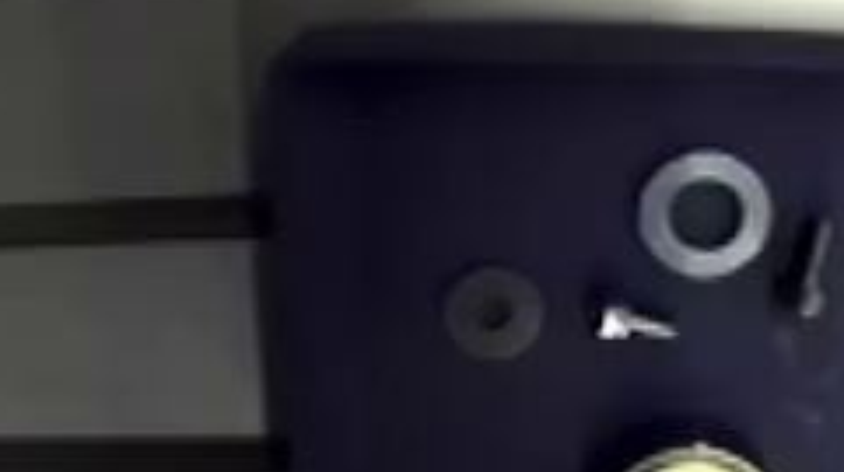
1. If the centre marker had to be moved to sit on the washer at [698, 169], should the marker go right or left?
right
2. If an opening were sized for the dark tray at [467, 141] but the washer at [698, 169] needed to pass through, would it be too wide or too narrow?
too wide
